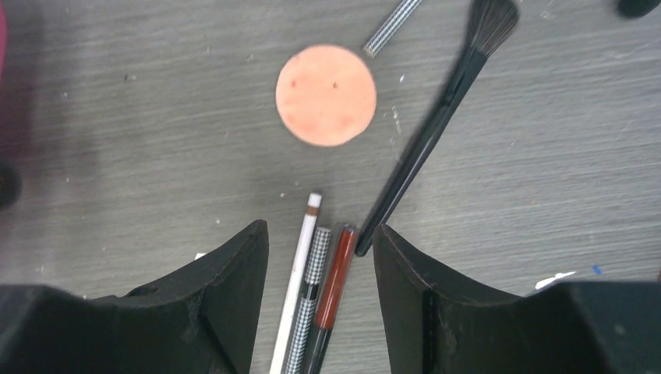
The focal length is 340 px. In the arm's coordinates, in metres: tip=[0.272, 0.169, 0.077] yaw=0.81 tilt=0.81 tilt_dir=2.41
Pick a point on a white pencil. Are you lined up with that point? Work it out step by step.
White pencil: at (315, 198)
Where the gripper would land if it went straight down: (323, 212)
Gap right in the image: about -0.005 m
Gap up in the image: about 0.010 m
Image right, in the arm's axes = (cos(yaw), sin(yaw)) = (cos(0.81), sin(0.81)) = (0.689, 0.724)
Image up, in the arm's axes = (-sin(yaw), cos(yaw)) = (-0.724, 0.689)
Move = gap right * image right + gap up * image up = -0.005 * (0.689, 0.724) + 0.010 * (-0.724, 0.689) = (-0.011, 0.003) m
New position = tip + move = (0.272, 0.169) + (-0.011, 0.003) = (0.261, 0.172) m
Distance to move = sqrt((-0.011)^2 + 0.003^2) = 0.011 m
Lined up (within 0.02 m)? 0.011 < 0.02, so yes
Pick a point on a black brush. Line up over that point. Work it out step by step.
Black brush: at (499, 29)
Where the gripper would land if it went straight down: (323, 212)
Gap right in the image: about 0.102 m
Gap up in the image: about 0.109 m
Image right, in the arm's axes = (cos(yaw), sin(yaw)) = (cos(0.81), sin(0.81)) = (0.689, 0.724)
Image up, in the arm's axes = (-sin(yaw), cos(yaw)) = (-0.724, 0.689)
Move = gap right * image right + gap up * image up = 0.102 * (0.689, 0.724) + 0.109 * (-0.724, 0.689) = (-0.009, 0.149) m
New position = tip + move = (0.272, 0.169) + (-0.009, 0.149) = (0.263, 0.318) m
Distance to move = sqrt((-0.009)^2 + 0.149^2) = 0.149 m
Lined up before the move (within 0.02 m)? 0.149 >= 0.02, so no
